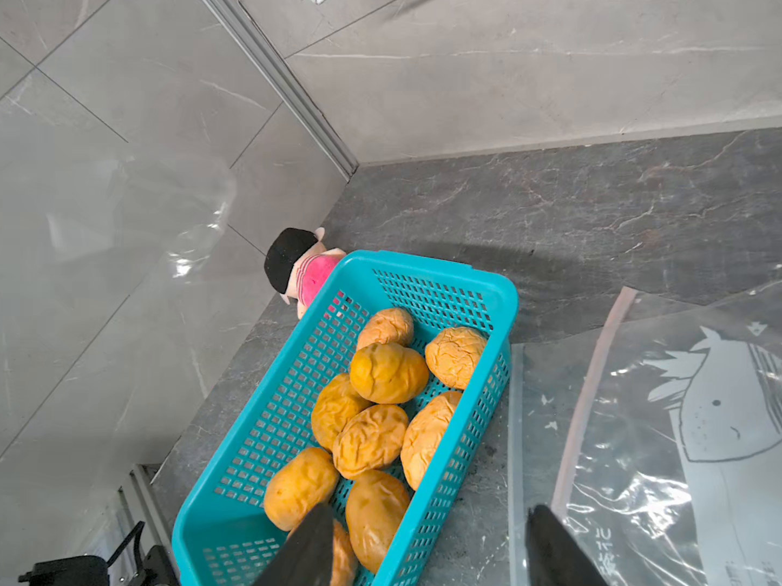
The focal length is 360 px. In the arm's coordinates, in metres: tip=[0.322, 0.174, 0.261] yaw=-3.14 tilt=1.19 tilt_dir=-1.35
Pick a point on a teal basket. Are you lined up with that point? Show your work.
Teal basket: at (227, 540)
Going straight down, the gripper lands at: (595, 585)
Error right in the picture ≈ -0.348 m
Error up in the picture ≈ 0.040 m
Picture right, in the arm's axes = (cos(yaw), sin(yaw)) = (cos(-3.14), sin(-3.14)) = (-1.000, -0.002)
Picture up, in the arm's axes = (-sin(yaw), cos(yaw)) = (0.002, -1.000)
Move = error right × picture right + error up × picture up = -0.348 × (-1.000, -0.002) + 0.040 × (0.002, -1.000) = (0.348, -0.039) m
New position = tip + move = (0.322, 0.174) + (0.348, -0.039) = (0.670, 0.135) m
Distance to move = √(0.348² + (-0.039)²) = 0.350 m
Lined up (within 0.02 m)? 0.350 ≥ 0.02, so no
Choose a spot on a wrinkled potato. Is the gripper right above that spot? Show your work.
Wrinkled potato: at (368, 445)
Going straight down, the gripper lands at: (595, 585)
Error right in the picture ≈ -0.186 m
Error up in the picture ≈ 0.110 m
Picture right, in the arm's axes = (cos(yaw), sin(yaw)) = (cos(-3.14), sin(-3.14)) = (-1.000, -0.002)
Picture up, in the arm's axes = (-sin(yaw), cos(yaw)) = (0.002, -1.000)
Move = error right × picture right + error up × picture up = -0.186 × (-1.000, -0.002) + 0.110 × (0.002, -1.000) = (0.186, -0.110) m
New position = tip + move = (0.322, 0.174) + (0.186, -0.110) = (0.508, 0.064) m
Distance to move = √(0.186² + (-0.110)²) = 0.216 m
Lined up (within 0.02 m)? 0.216 ≥ 0.02, so no
